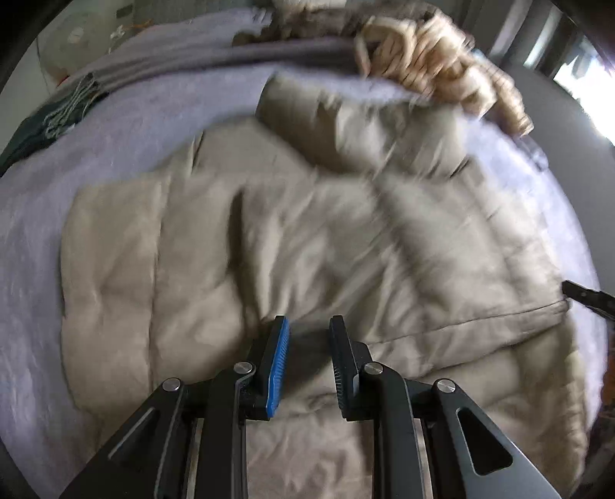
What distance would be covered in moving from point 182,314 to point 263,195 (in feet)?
0.279

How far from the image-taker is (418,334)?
0.390 ft

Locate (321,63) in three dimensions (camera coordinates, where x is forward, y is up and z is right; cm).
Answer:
(37.2, 41.6, 2.7)

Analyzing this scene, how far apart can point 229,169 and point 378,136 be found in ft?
0.414

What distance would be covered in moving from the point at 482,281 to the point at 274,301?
0.139m

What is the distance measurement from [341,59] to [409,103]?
0.264 meters

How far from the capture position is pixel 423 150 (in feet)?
0.611

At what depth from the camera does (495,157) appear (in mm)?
310

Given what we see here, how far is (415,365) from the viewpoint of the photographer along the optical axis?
0.380 feet

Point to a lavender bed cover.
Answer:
[35, 230]

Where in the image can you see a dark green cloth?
[23,134]

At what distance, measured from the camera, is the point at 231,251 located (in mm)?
127

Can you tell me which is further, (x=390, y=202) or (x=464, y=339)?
(x=390, y=202)

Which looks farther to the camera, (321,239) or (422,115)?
(422,115)

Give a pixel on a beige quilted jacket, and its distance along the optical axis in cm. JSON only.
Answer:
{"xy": [269, 238], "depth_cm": 12.8}

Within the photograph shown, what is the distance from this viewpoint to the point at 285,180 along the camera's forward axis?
15.6cm

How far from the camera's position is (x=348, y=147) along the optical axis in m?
0.166

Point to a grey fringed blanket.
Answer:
(162, 65)

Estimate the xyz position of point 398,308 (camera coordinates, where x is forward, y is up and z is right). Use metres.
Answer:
(0.123, -0.026, 0.049)

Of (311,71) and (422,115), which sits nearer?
(422,115)

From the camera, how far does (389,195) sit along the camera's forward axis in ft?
0.514
